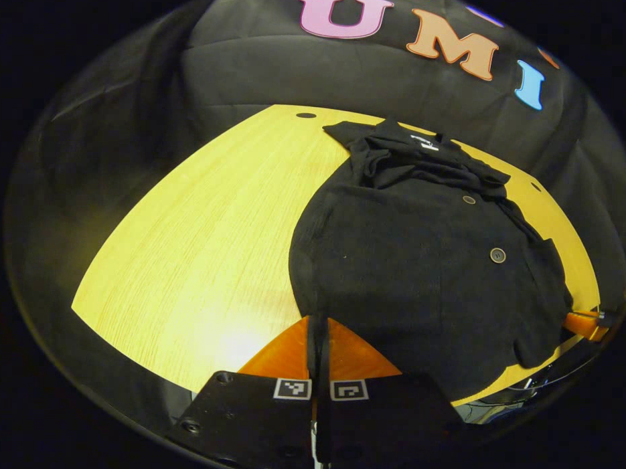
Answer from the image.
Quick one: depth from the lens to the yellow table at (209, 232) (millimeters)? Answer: 192 mm, roughly.
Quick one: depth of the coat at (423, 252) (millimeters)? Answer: 183 mm, roughly.
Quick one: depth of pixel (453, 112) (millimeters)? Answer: 498 mm, roughly.
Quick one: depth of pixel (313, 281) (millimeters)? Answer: 159 mm, roughly.
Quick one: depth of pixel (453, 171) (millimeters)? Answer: 258 mm, roughly.
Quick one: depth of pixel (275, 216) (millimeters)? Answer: 213 mm, roughly.
